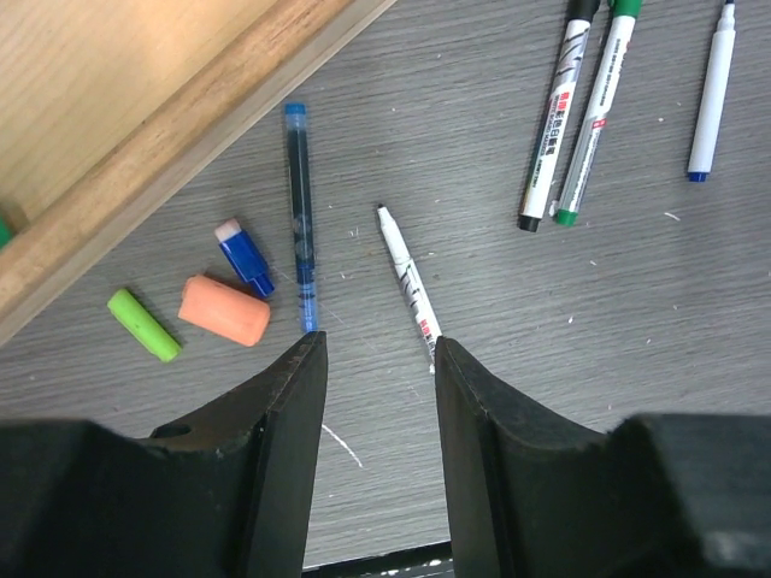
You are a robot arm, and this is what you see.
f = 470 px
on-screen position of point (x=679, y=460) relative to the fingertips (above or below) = below
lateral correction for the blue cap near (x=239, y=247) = left
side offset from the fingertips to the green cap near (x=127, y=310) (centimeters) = 12.5 to the left
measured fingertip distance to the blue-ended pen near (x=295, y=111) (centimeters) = 12.8
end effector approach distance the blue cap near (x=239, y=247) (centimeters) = 7.8
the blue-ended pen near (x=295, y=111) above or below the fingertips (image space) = above
